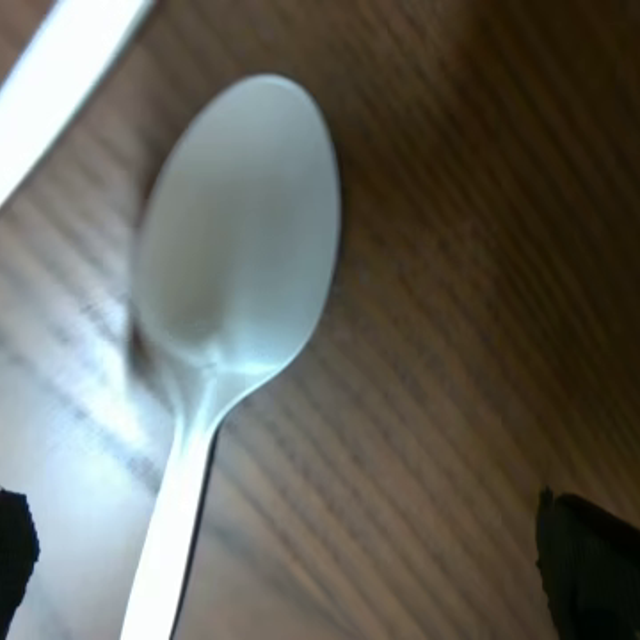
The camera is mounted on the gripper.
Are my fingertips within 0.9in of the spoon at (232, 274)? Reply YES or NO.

NO

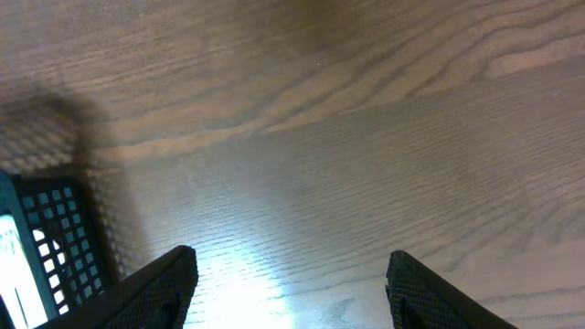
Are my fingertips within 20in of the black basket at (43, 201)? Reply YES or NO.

YES

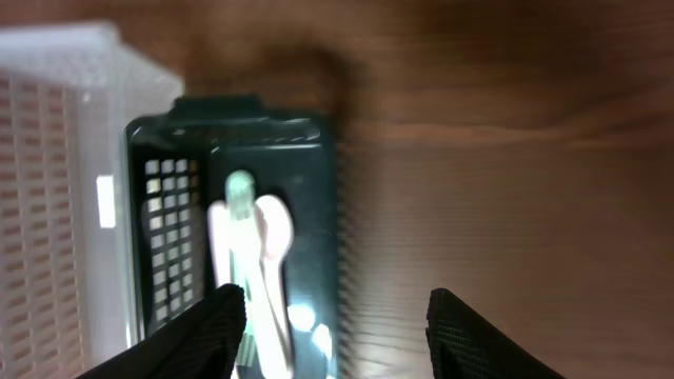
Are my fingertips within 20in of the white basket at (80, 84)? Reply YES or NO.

YES

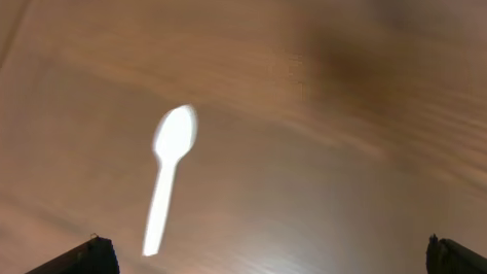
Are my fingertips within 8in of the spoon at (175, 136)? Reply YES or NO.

NO

